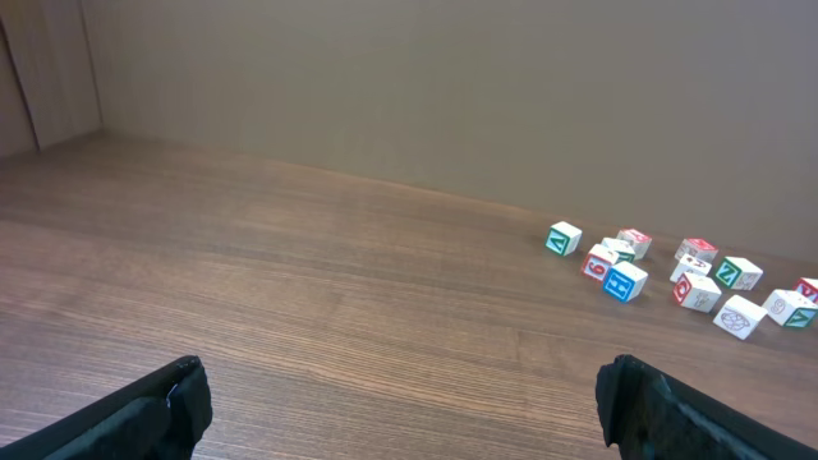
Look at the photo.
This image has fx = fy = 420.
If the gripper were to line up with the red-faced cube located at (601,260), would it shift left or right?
Right

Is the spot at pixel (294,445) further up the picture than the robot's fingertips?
No

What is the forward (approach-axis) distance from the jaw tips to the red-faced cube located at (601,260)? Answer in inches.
13.4 in

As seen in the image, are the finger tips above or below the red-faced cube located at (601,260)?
Below

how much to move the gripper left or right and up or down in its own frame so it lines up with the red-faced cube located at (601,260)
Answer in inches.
Right 8.6 in, down 6.5 in

